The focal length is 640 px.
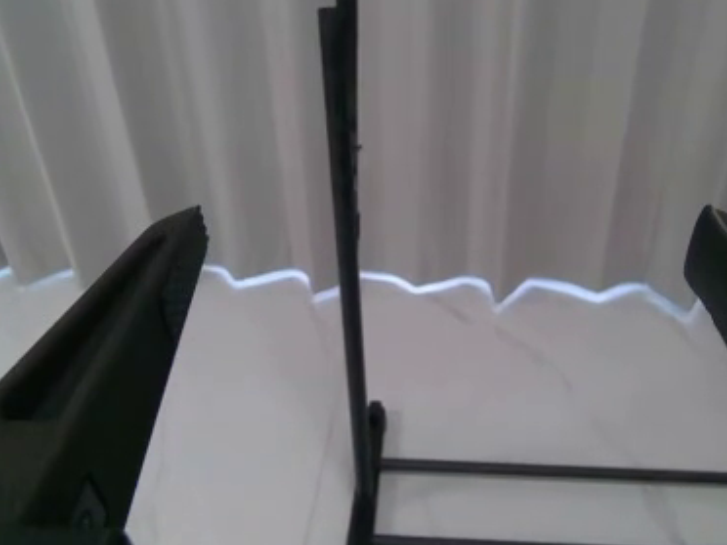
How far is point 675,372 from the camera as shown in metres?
1.226

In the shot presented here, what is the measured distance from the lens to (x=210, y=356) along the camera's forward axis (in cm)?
132.2

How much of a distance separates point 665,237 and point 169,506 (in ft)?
3.640

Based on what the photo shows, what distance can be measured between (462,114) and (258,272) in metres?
0.612

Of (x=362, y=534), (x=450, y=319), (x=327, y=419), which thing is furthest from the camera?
(x=450, y=319)

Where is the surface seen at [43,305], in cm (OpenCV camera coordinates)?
(-71.7, 7.4, 146.7)

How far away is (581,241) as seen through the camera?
1.383m

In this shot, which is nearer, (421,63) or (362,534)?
(362,534)

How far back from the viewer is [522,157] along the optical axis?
1.287 meters

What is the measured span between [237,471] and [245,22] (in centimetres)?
81.8

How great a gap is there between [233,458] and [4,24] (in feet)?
3.019

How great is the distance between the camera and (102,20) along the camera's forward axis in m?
1.198

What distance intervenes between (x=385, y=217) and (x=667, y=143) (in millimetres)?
611

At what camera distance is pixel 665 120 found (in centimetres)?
120.9

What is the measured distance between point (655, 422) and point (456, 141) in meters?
0.662

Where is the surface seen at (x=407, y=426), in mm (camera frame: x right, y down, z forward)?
(82, 276, 1145)

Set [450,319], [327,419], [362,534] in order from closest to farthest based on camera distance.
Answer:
1. [362,534]
2. [327,419]
3. [450,319]

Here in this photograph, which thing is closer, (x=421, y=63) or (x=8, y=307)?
(x=421, y=63)

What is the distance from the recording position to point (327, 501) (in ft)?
3.340

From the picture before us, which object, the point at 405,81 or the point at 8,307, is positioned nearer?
the point at 405,81

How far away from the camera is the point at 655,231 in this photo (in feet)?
4.450

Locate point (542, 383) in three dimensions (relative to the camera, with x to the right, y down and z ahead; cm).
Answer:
(34.8, 21.5, 121.8)

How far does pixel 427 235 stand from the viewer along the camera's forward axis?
1.418 m
